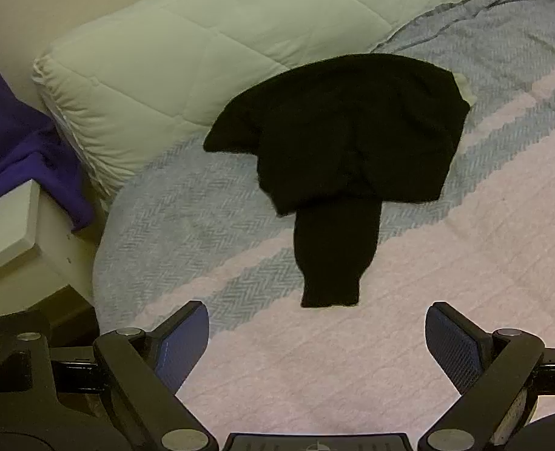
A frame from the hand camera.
Q1. Does the spot at pixel (x=481, y=104) sit beyond the 0.3 meters mark from the camera? (yes/no)
A1. Yes

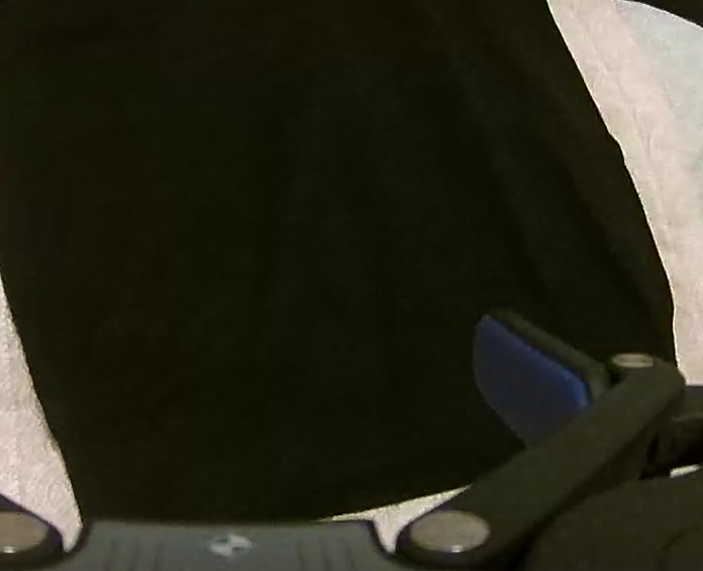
Q2. Does the spot at pixel (x=409, y=315) sit beyond the 0.6 meters mark from the camera? (yes/no)
A2. No

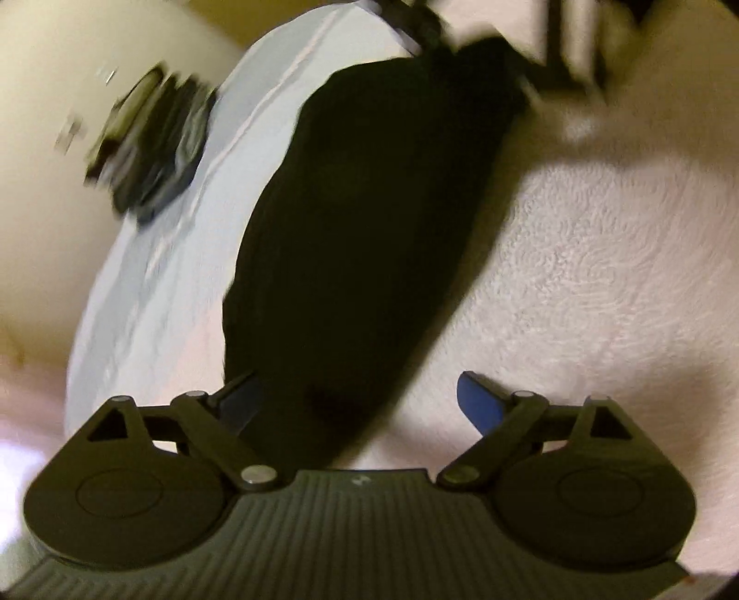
Q3. Does the spot at pixel (x=108, y=386) sit beyond the 1 meter mark from the camera? (yes/no)
A3. No

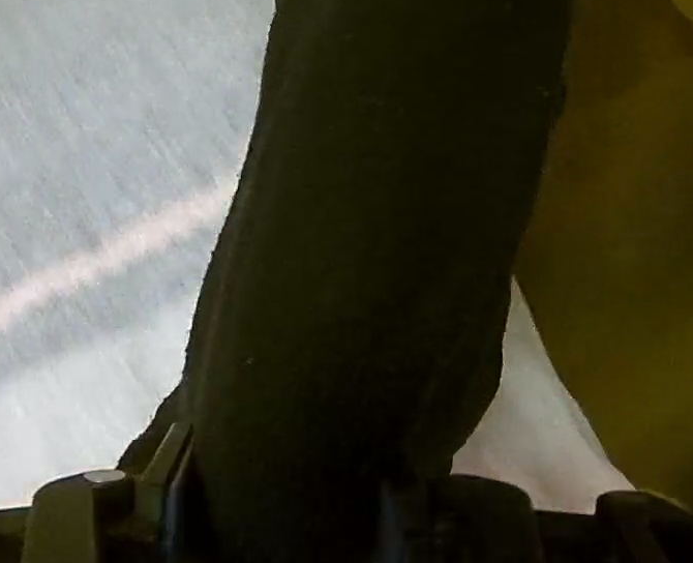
Q4. Does the spot at pixel (x=7, y=446) sit beyond the 0.3 meters mark from the camera? (yes/no)
A4. Yes

